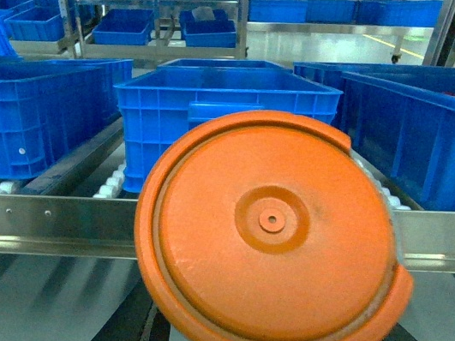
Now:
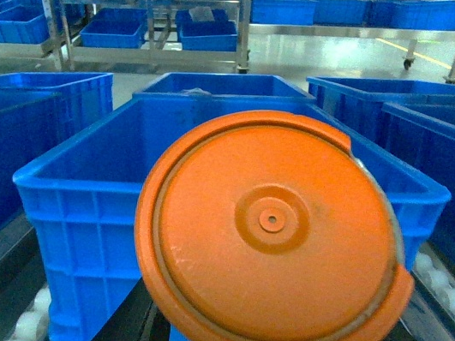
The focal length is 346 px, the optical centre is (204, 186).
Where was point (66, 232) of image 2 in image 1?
[141, 115]
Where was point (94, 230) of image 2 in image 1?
[156, 114]
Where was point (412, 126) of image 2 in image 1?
[359, 85]
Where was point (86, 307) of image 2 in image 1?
[147, 165]
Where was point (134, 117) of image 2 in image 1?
[160, 81]
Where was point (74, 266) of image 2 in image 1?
[143, 137]
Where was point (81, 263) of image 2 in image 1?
[147, 136]
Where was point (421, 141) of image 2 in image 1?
[363, 94]
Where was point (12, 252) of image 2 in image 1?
[87, 158]
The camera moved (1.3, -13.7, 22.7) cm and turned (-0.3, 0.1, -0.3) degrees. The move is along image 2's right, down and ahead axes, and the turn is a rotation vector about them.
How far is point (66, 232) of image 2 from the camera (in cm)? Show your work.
Match in image 1: (141, 115)
Lens distortion: small
Corrected for the turn = (141, 115) rotated by (0.3, -0.1, 0.3) degrees = (141, 113)
Shift in y = 113 − 232 = -119 px
Pixels from centre = 113 − 186 = -73 px
Depth = (focal length × move down − pixels from centre × move ahead) / shift = (346 × (-13.7) − (-73) × 22.7) / (-119) = (-4740.2 − (-1657.1)) / (-119) = -3083.1 / (-119) = 25.9 cm
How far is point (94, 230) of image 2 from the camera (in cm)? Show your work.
Match in image 1: (156, 114)
Lens distortion: small
Corrected for the turn = (156, 114) rotated by (0.3, -0.1, 0.3) degrees = (156, 112)
Shift in y = 112 − 230 = -118 px
Pixels from centre = 112 − 186 = -74 px
Depth = (focal length × move down − pixels from centre × move ahead) / shift = (346 × (-13.7) − (-74) × 22.7) / (-118) = (-4740.2 − (-1679.8)) / (-118) = -3060.4 / (-118) = 25.9 cm
